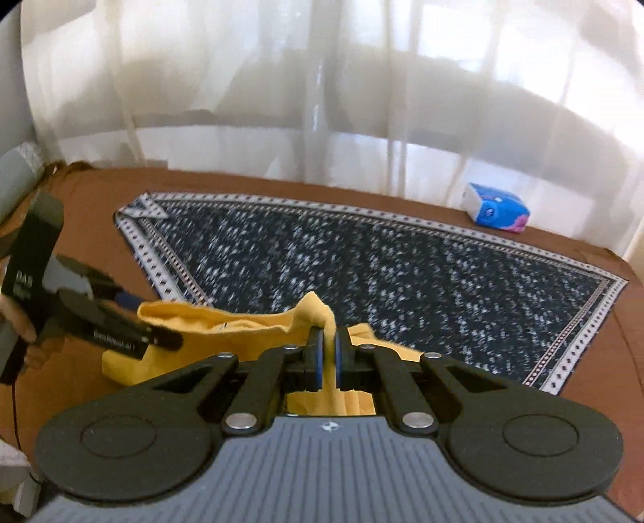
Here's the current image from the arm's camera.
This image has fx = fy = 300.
What's the camera's distance to the spot at pixel x=456, y=335 (inches)? Answer in a sentence.
Answer:
From the look of it, the spot at pixel x=456, y=335 is 12.9 inches from the camera.
Which one is deeper in the image, the spot at pixel x=410, y=37 or the spot at pixel x=177, y=363? Answer in a sentence.
Answer:
Depth comparison of the spot at pixel x=177, y=363 and the spot at pixel x=410, y=37: the farther is the spot at pixel x=410, y=37.
Can you see whether the spot at pixel x=336, y=24 or the spot at pixel x=472, y=160 is farther from the camera? Answer in a sentence.
Answer:
Of the pair the spot at pixel x=336, y=24 and the spot at pixel x=472, y=160, the one farther out is the spot at pixel x=472, y=160.
Give the depth of the spot at pixel x=373, y=25 relative to the camera. Use inches. Answer in a sentence.
Answer:
The z-distance from the camera to the spot at pixel x=373, y=25 is 15.6 inches.
What distance is the spot at pixel x=274, y=385 from the camera at (inches)? Answer in a sentence.
Answer:
The spot at pixel x=274, y=385 appears at a camera distance of 2.8 inches.
